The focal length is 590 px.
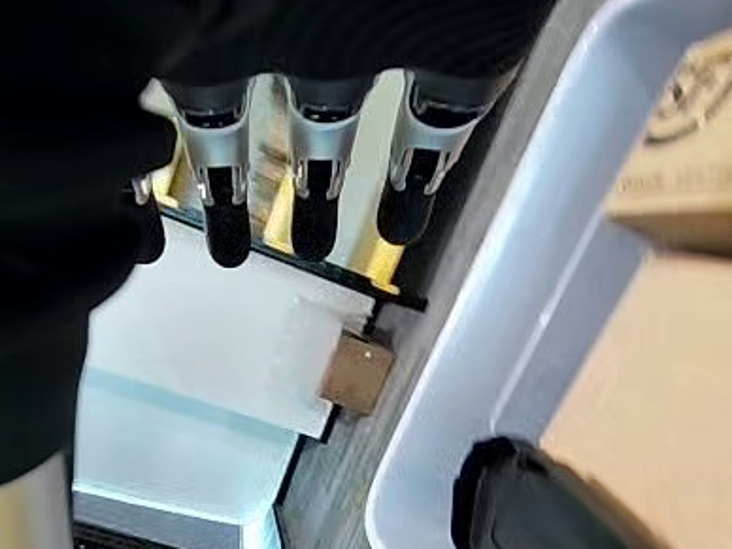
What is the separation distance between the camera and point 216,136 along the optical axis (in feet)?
0.494

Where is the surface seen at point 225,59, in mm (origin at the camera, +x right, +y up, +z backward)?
(-20, 29, -86)

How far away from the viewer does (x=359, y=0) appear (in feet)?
0.256

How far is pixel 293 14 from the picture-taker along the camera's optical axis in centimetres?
7.7

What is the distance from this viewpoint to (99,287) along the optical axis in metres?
0.061

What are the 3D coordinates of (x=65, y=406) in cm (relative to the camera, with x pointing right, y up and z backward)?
(-3.3, -1.4, -6.1)

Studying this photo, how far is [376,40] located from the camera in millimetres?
85

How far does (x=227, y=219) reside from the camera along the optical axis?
183mm

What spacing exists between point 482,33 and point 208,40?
3.7 cm

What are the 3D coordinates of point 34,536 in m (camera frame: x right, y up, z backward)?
(-0.038, -0.030, -0.061)

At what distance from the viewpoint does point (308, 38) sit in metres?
0.082

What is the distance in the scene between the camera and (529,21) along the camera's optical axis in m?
0.090

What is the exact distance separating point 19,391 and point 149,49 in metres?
0.036

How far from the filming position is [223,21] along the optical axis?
2.67 inches
